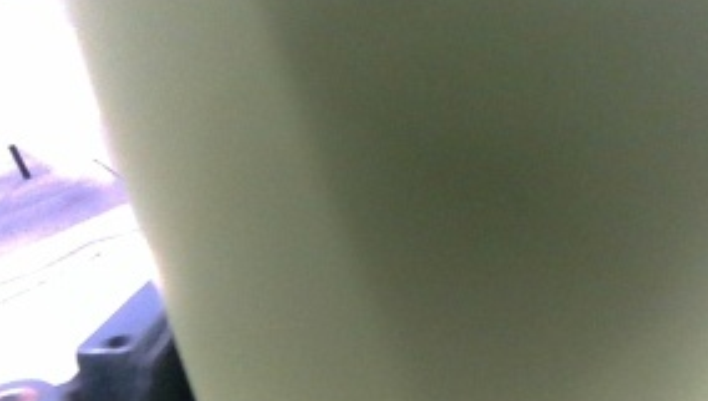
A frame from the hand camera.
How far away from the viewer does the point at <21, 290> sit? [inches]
About 56.1 inches from the camera.
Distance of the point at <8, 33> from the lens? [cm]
I'd say 129.7 centimetres.
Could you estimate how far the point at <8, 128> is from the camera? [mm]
Maybe 1371 millimetres.
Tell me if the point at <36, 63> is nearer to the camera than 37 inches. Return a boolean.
False
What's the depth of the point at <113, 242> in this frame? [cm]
The point at <113, 242> sits about 156.8 centimetres away.
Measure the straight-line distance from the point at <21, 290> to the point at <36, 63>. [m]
Approximately 0.563 metres.
